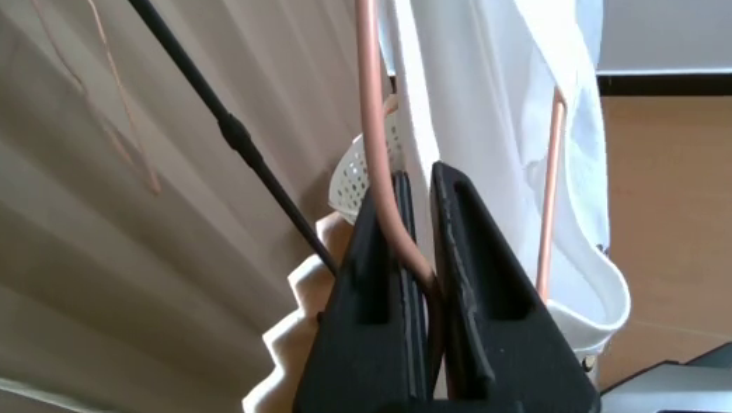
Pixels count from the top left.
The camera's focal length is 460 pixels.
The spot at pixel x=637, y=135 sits 1376 millimeters from the camera.
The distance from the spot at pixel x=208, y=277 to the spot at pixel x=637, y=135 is 1301 millimeters.
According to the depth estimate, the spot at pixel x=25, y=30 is 626 millimeters from the camera.
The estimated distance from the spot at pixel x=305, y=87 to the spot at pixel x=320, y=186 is 303 millimeters.
